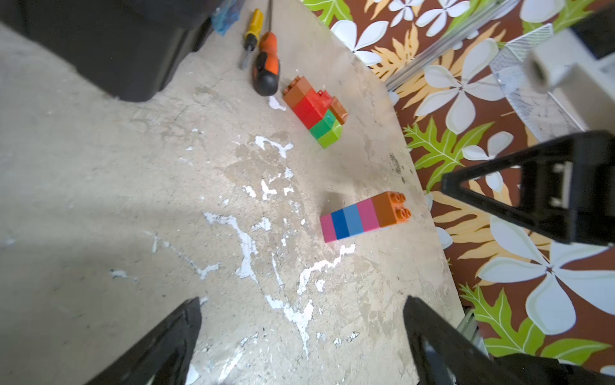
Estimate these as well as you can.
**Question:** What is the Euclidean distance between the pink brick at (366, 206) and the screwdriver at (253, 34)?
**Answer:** roughly 25 cm

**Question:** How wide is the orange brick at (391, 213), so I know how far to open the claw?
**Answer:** It measures about 3 cm.

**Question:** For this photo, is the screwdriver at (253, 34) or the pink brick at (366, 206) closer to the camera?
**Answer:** The pink brick is nearer.

